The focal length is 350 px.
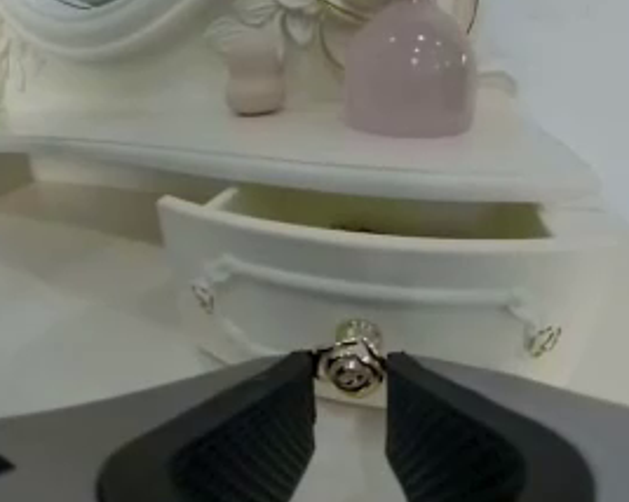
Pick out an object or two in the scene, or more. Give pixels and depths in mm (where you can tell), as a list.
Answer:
- small jar (256, 78): 211 mm
- bottle (407, 62): 154 mm
- drawer (381, 266)

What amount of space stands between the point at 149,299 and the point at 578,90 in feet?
1.15

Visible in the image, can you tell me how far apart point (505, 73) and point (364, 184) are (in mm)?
160

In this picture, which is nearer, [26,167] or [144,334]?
[144,334]

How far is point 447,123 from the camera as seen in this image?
0.16m

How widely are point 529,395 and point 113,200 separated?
36.5 centimetres

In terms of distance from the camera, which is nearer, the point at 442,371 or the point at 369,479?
the point at 442,371

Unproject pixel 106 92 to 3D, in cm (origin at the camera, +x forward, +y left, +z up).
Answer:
(30.7, 21.3, 15.0)

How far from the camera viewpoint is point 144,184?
33.8 cm

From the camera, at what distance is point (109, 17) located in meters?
0.25

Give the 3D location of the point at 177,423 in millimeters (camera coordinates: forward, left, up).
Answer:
(75, 30, -39)

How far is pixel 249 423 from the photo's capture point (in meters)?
0.09

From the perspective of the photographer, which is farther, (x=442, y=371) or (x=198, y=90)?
(x=198, y=90)

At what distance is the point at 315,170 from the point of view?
0.453ft

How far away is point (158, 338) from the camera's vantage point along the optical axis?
0.616 ft

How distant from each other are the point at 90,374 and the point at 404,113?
20.8 centimetres

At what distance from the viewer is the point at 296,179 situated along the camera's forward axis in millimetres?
142

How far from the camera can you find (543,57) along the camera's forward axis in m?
0.21
